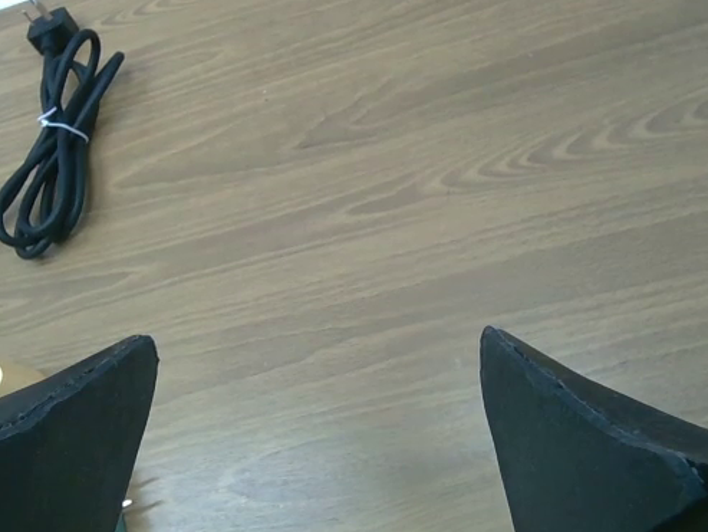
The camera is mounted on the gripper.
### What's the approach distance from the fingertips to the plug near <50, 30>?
The gripper's remaining advance to be level with the plug near <50, 30> is 35.5 centimetres.

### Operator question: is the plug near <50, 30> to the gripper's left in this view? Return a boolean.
true

